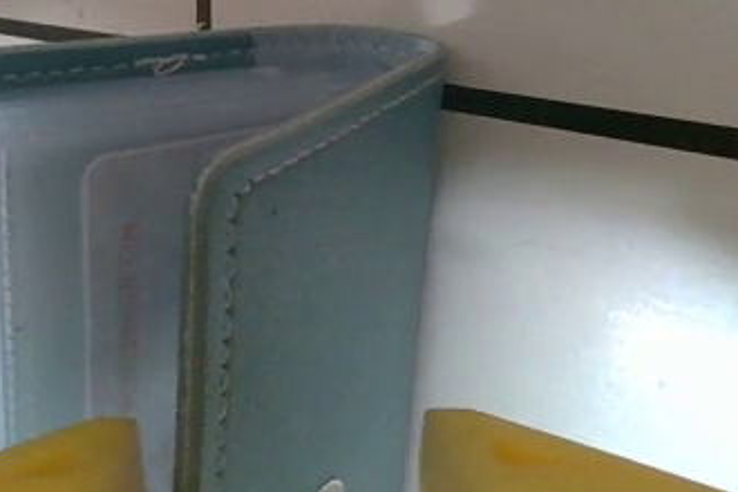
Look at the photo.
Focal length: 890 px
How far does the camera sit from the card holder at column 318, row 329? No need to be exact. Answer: Along the camera's viewing axis, the card holder at column 318, row 329 is 108 mm out.
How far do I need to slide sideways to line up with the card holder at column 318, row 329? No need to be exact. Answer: I need to move sideways to line up with the card holder at column 318, row 329, and the move is 5 mm right.
